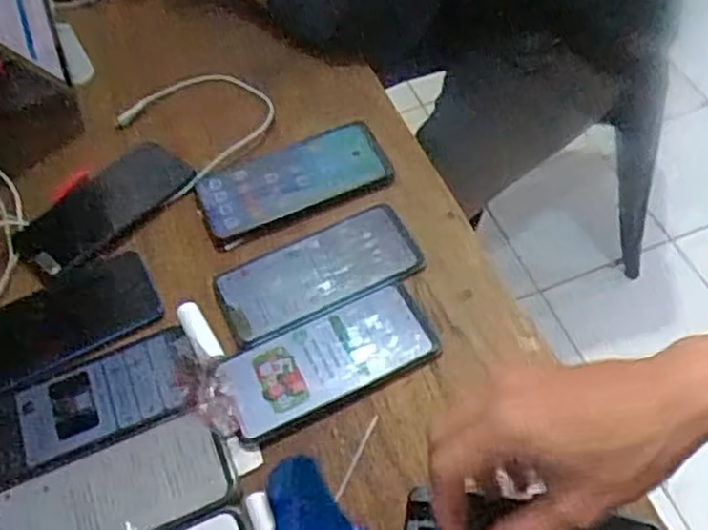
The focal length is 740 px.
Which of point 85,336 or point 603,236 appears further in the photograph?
point 603,236

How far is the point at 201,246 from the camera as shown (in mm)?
635

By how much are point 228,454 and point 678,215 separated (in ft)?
3.891

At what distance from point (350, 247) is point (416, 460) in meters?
0.188

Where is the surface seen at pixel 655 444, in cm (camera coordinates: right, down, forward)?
(14.0, 8.3, 34.4)

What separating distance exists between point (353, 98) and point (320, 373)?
0.298 meters

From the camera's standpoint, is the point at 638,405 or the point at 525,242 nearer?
the point at 638,405

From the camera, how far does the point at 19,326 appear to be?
1.982ft

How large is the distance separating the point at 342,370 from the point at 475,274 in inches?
5.46

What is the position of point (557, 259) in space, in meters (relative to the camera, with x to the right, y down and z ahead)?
(0.419, -0.011, 1.528)

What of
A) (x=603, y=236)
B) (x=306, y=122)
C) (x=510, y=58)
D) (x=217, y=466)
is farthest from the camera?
(x=603, y=236)

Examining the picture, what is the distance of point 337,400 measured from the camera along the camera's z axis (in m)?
0.550

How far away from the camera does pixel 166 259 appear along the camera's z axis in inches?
24.74

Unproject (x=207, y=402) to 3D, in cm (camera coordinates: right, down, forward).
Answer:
(-10.6, 10.0, 53.7)

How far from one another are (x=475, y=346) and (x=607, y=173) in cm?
115.2

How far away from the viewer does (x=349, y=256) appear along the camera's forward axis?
613mm

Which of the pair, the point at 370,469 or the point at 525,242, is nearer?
the point at 370,469

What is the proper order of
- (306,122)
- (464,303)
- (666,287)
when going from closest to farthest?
(464,303) < (306,122) < (666,287)

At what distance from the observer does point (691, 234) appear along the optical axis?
1.434 m

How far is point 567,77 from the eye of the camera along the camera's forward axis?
1.119 m

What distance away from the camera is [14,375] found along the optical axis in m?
0.582

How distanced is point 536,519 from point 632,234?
1.136 metres

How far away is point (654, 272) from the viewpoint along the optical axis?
55.86 inches
